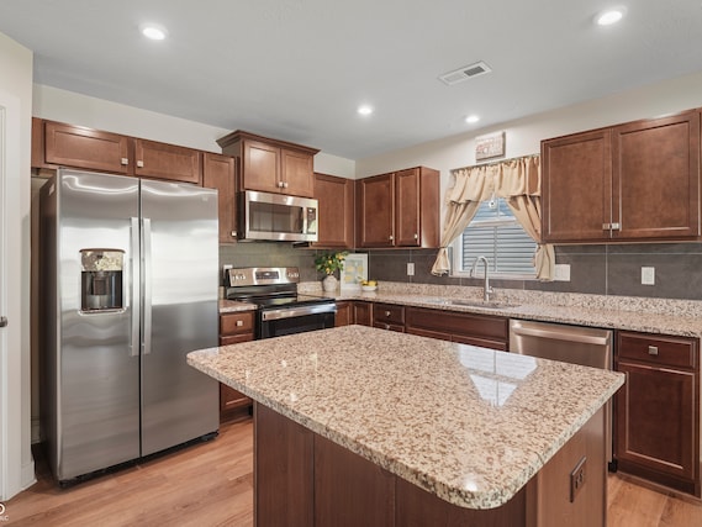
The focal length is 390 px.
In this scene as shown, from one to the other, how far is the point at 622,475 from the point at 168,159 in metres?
3.73

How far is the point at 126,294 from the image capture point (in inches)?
95.5

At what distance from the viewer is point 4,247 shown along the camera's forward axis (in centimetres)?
220

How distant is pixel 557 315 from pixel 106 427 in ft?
9.45

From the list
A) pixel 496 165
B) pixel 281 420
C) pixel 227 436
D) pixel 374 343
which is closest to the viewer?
pixel 281 420

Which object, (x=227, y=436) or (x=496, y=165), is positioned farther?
(x=496, y=165)

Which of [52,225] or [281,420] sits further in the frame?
[52,225]

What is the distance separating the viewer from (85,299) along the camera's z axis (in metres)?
2.34

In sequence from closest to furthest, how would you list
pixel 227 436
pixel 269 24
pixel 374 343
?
pixel 374 343
pixel 269 24
pixel 227 436

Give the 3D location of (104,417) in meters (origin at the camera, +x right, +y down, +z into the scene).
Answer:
(-1.44, 0.90, 2.36)

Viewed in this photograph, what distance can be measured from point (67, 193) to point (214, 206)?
842mm

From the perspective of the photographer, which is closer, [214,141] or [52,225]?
[52,225]

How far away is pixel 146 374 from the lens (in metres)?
2.52

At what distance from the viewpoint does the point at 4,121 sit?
219 cm

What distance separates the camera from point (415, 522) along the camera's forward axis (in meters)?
0.96

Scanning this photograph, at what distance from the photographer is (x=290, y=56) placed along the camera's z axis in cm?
238

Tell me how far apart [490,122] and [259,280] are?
8.50ft

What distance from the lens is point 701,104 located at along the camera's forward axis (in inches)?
96.3

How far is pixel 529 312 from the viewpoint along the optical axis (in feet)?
8.86

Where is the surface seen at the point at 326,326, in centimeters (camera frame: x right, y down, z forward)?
(-22, 58, 366)

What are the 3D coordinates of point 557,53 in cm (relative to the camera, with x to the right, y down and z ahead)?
(120, -122, 226)

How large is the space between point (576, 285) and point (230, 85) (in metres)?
2.96

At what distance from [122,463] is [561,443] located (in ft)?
8.62
